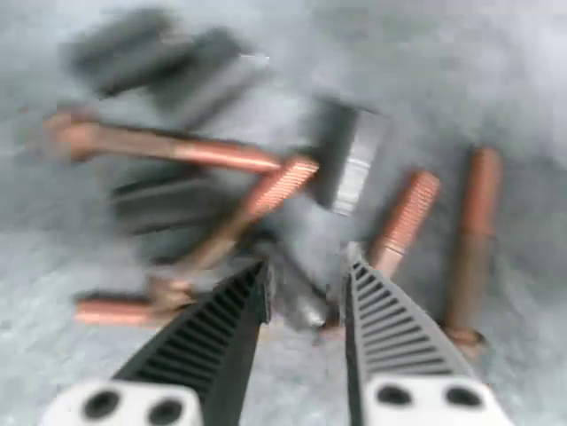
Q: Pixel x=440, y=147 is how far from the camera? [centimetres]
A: Depth: 14.5 cm.
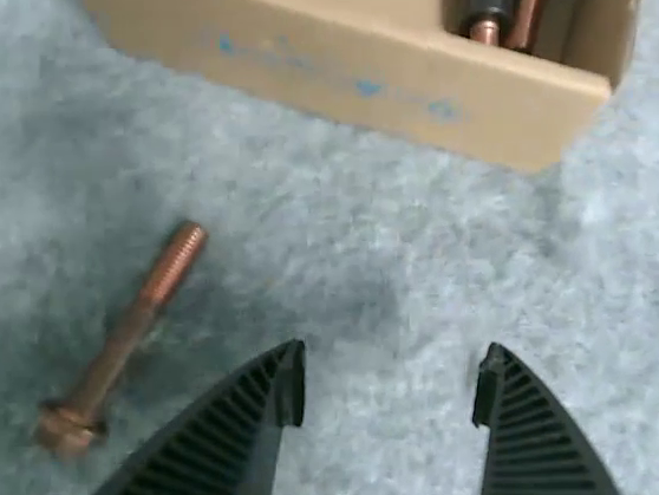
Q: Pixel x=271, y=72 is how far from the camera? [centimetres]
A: Depth: 16.7 cm.
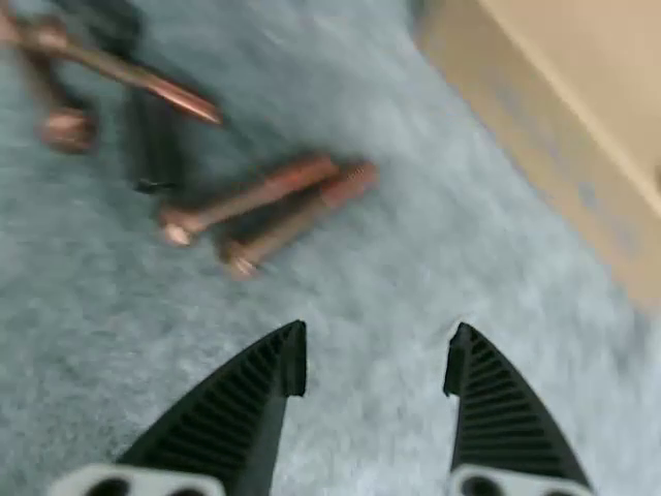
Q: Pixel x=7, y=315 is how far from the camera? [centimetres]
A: Depth: 17.7 cm.
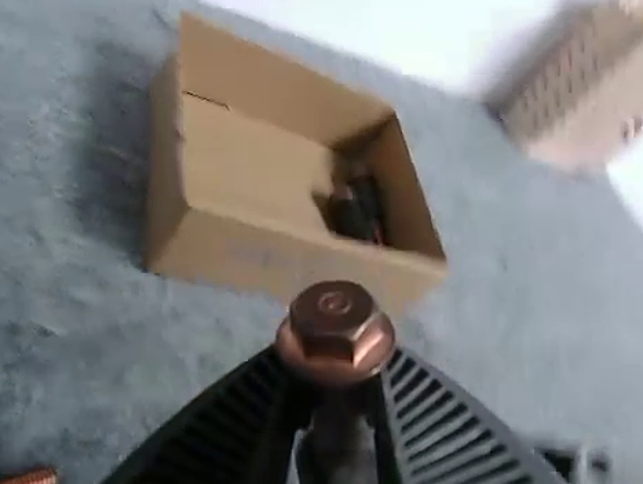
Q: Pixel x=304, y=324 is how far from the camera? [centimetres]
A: Depth: 11.9 cm.
